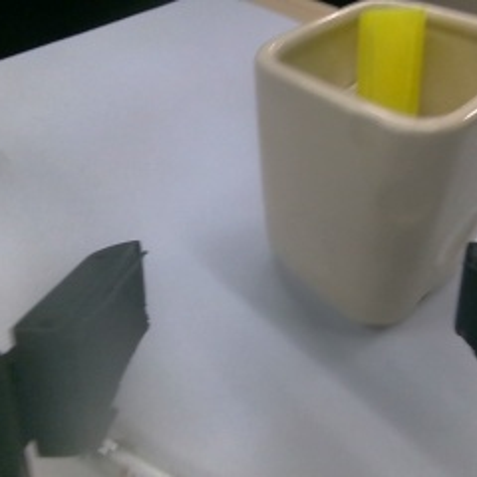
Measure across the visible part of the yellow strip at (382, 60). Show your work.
Actual size: about 2.6 cm
Edges: (356, 59), (422, 62)
Apparent size = sqrt((422 - 356)^2 + (62 - 59)^2) = 66 px
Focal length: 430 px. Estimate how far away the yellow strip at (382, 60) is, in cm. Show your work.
Depth = focal length * actual size / apparent size = 430 * 2.6 / 66 = 16.9 cm
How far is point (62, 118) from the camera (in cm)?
33.3
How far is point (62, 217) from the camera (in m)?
0.26
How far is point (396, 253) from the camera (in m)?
0.15
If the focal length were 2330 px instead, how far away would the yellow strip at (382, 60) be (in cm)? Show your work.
Depth = focal length * actual size / apparent size = 2330 * 2.6 / 66 = 91.8 cm
